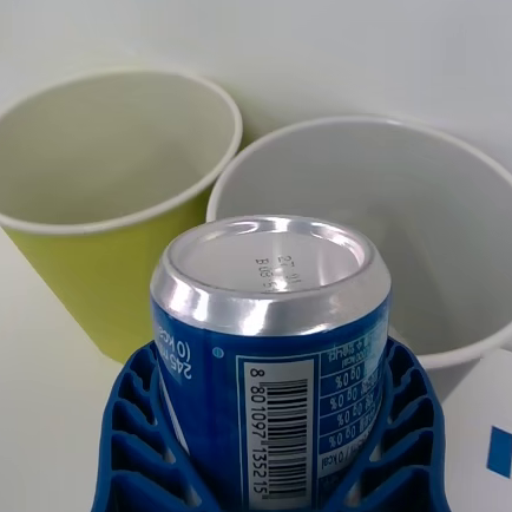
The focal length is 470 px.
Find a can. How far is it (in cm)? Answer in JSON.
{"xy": [274, 342], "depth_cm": 8.3}
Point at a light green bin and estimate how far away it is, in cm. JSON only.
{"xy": [107, 189], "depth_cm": 44.5}
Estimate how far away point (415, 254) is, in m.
0.39
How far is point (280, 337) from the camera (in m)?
0.08
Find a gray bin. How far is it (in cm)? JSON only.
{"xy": [384, 236], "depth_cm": 40.5}
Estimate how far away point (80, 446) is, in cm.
39.5
